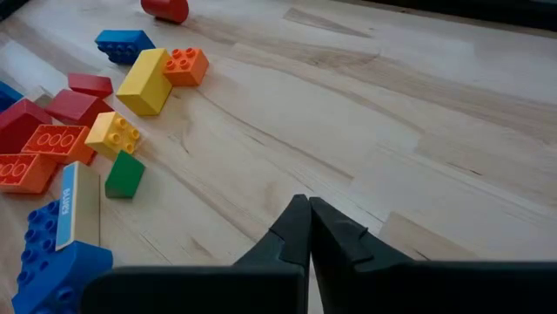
What advance is still needed to bring the fingertips level with the yellow studded brick at x=114, y=132? Answer: 0.138 metres.
In this wrist-cam shot, is the blue brick at x=52, y=253 right of the fingers? Yes or no? Answer: No.
Find how much the blue brick at x=52, y=253 is above or below the end effector axis, per the wrist camera. Answer: Down 0.077 metres.
Are my finger tips less than 0.26 metres off from the green block? Yes or no? Answer: Yes.
sideways offset the yellow studded brick at x=114, y=132 vs gripper Answer: Left 0.156 metres.
What forward distance along the gripper's pointing direction separates the fingertips from the blue brick at x=52, y=253? Answer: 0.067 metres.
